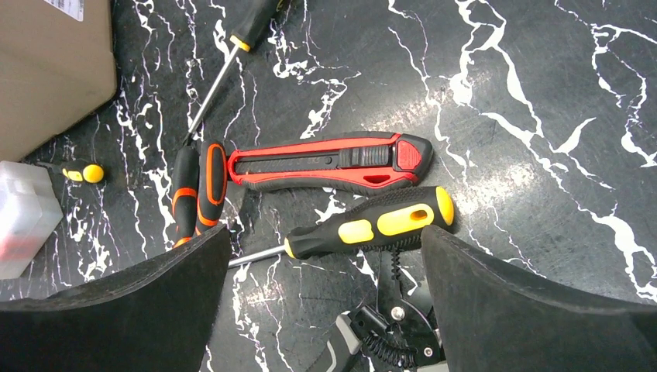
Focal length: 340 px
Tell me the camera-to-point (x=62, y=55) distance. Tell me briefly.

It's roughly 0.310 metres from the lens.

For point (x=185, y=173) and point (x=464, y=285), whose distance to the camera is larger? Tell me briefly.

Point (x=185, y=173) is the more distant one.

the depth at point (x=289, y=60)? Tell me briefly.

Roughly 0.265 metres from the viewpoint.

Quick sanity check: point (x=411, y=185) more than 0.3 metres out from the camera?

nope

